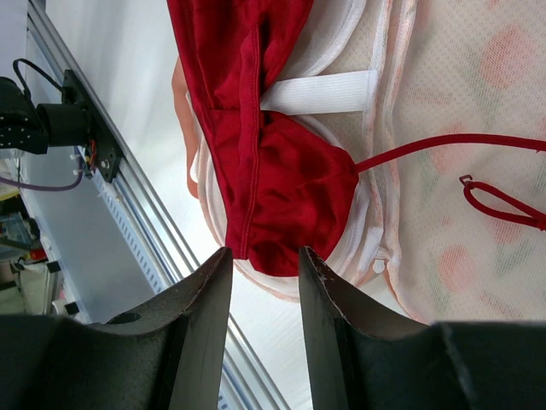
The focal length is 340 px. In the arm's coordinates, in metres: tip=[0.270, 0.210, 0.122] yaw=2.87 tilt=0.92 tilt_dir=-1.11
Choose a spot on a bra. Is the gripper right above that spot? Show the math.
Bra: pixel (287, 183)
Where the gripper would land: (333, 225)
Offset right in the image: about -0.041 m
Offset up in the image: about 0.019 m
Image right, in the arm's axes = (cos(yaw), sin(yaw)) = (cos(2.87), sin(2.87)) = (-0.963, 0.268)
Image up, in the arm's axes = (-sin(yaw), cos(yaw)) = (-0.268, -0.963)
Move = offset right * image right + offset up * image up = -0.041 * (-0.963, 0.268) + 0.019 * (-0.268, -0.963) = (0.034, -0.029) m
New position = tip + move = (0.270, 0.210) + (0.034, -0.029) = (0.304, 0.181) m
Length of the move = sqrt(0.034^2 + (-0.029)^2) = 0.045 m
Lined up (within 0.02 m)? 0.045 >= 0.02, so no
